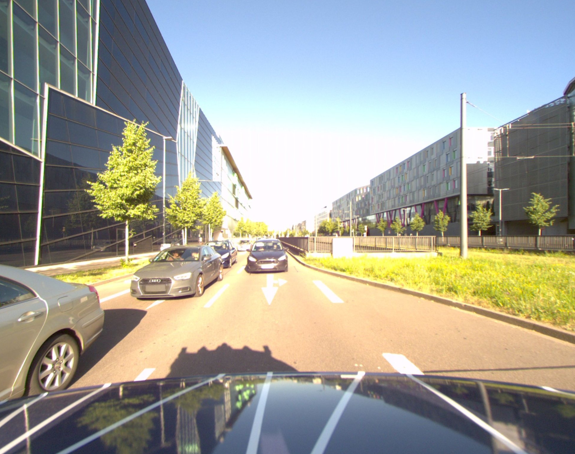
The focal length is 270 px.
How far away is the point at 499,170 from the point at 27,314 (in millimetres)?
72529

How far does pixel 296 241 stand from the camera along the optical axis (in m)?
25.3

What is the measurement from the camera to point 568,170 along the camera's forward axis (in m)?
47.4

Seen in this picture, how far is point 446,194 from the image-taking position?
74638mm

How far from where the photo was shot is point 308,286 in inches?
352

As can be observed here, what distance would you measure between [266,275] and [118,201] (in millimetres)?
7643

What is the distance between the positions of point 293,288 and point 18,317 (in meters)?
6.95

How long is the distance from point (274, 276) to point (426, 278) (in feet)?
18.4

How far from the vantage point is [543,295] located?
653 cm

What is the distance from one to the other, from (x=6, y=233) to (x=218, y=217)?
74.1 feet

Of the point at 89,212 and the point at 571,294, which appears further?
the point at 89,212

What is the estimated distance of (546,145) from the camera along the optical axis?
164ft

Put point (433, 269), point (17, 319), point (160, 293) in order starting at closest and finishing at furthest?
1. point (17, 319)
2. point (160, 293)
3. point (433, 269)

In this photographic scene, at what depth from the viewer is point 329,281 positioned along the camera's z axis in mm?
9929

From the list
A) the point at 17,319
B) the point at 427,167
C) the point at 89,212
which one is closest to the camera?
the point at 17,319

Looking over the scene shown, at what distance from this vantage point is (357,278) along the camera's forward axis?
32.7 ft

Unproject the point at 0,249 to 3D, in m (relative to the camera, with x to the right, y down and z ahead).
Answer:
(-12.58, 0.97, 10.95)

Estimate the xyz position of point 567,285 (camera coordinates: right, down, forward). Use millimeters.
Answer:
(8141, 1738, 8446)

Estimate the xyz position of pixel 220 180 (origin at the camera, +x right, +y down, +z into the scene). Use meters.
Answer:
(-15.42, -10.38, 60.47)

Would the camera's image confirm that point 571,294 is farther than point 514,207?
No

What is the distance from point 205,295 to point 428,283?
6.85 m

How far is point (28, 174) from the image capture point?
12.5 m

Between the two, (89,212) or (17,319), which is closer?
(17,319)
